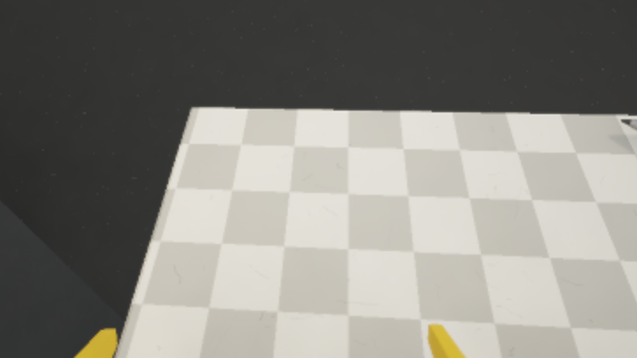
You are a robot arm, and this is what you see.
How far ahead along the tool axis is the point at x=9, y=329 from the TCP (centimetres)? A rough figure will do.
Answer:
21 cm.
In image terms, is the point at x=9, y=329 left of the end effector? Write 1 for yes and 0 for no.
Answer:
1
